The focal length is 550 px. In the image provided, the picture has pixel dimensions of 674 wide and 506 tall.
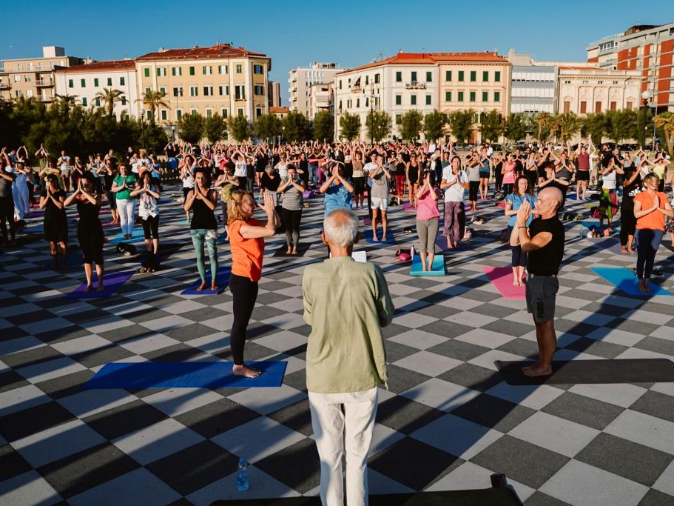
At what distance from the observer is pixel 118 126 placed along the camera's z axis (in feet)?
132

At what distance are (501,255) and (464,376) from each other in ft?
22.0

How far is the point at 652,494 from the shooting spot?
3822 mm

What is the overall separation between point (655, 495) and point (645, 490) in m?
0.07

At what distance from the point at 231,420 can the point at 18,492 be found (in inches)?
66.5

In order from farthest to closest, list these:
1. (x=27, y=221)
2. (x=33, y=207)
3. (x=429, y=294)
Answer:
(x=33, y=207), (x=27, y=221), (x=429, y=294)

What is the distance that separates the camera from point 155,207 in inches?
465

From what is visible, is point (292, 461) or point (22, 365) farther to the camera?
point (22, 365)

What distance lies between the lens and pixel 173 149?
1607 inches

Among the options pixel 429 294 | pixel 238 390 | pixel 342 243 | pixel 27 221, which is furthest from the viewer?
pixel 27 221

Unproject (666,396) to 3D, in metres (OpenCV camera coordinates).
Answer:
(3.25, 1.42, 5.33)

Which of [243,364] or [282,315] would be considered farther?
[282,315]

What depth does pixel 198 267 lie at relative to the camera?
9.52 metres

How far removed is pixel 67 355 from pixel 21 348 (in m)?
0.74

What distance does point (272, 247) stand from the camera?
1337 centimetres

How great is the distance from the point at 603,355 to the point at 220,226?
12.6m

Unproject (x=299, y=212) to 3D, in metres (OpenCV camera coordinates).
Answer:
(-0.83, -0.88, 12.11)

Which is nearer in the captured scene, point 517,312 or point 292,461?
point 292,461

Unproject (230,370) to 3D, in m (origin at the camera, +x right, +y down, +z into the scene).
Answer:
(-1.19, 1.31, 6.16)

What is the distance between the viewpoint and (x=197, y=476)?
418cm

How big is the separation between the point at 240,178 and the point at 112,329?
1249cm

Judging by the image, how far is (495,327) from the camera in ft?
24.5

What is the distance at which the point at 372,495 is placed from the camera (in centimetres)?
375
